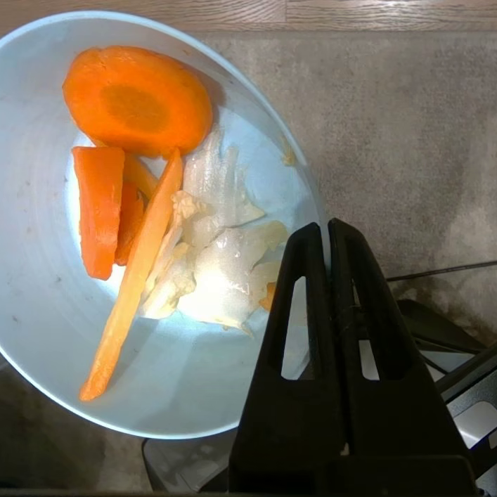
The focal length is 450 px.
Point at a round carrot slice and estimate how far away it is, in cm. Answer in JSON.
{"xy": [138, 102], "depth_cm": 12.5}
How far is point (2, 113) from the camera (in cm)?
12.4
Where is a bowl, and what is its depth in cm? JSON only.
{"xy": [172, 398], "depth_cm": 14.5}
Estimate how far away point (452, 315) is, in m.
0.751
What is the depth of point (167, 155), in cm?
13.9
